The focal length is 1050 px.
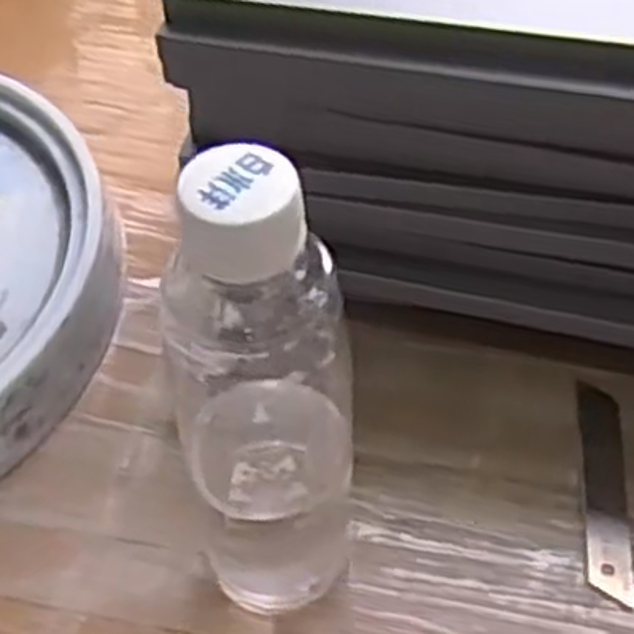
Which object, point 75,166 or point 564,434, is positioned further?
point 75,166

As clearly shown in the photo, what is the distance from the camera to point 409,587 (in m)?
0.40

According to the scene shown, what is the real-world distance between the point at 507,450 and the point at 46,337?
0.646 ft

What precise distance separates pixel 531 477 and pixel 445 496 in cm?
3.6

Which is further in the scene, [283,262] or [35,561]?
[35,561]

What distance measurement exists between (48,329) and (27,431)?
43 mm

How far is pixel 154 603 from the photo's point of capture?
393 millimetres

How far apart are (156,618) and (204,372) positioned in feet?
0.47

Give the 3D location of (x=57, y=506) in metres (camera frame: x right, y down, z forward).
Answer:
(-0.103, 0.075, 0.421)

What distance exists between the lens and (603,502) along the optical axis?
41.5 centimetres

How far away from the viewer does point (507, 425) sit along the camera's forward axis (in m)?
0.45

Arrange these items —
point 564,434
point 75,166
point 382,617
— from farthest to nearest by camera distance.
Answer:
point 75,166 → point 564,434 → point 382,617

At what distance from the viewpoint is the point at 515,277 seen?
0.56m

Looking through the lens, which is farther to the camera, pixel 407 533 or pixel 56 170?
pixel 56 170

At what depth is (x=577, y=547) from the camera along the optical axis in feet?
1.32

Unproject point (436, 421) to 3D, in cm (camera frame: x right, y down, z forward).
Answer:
(5.1, 4.5, 45.2)

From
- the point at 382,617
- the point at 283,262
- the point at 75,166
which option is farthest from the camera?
the point at 75,166

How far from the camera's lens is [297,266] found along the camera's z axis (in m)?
0.28

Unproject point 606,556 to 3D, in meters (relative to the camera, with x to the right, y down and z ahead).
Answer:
(0.110, 0.091, 0.399)

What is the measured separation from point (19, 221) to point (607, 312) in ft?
1.04

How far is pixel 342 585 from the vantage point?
1.300 feet

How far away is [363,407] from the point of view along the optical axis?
0.46 meters

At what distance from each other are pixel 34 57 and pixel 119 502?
0.43 metres
